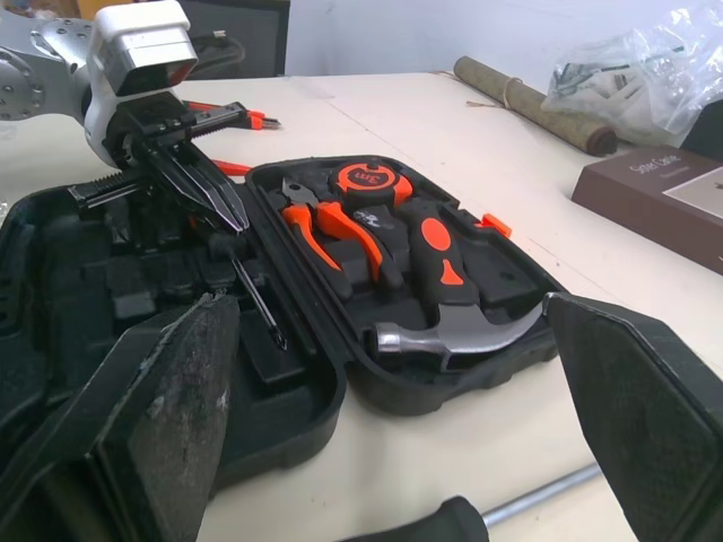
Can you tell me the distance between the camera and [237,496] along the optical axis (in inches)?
7.08

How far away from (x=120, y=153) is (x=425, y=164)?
305mm

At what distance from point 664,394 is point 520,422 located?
0.177 meters

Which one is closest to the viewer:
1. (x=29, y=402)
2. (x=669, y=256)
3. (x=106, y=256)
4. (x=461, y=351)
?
(x=29, y=402)

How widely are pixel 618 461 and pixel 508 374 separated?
161 millimetres

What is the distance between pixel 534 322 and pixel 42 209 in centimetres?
31.8

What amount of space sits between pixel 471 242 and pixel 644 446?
253mm

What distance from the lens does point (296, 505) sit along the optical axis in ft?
0.589

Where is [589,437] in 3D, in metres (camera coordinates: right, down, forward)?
(0.043, 0.032, 0.082)

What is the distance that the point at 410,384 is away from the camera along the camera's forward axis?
0.203m

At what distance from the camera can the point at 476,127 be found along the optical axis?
0.612 m

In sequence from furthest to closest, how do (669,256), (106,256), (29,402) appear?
(669,256)
(106,256)
(29,402)

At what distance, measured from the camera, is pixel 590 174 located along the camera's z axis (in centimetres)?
43.3

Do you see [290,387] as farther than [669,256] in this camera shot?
No

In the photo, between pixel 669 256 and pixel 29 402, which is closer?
pixel 29 402

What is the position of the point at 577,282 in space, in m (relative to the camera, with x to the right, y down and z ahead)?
(0.163, 0.011, 0.333)

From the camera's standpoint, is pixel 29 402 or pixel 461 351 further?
pixel 461 351

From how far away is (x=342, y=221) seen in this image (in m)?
0.311

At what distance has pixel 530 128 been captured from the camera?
24.75 inches

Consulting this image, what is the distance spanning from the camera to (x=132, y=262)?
0.254 m

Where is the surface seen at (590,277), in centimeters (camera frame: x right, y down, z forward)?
(17.7, 0.7, 34.1)

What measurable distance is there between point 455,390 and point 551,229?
24.8 cm

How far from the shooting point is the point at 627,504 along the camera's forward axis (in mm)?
70
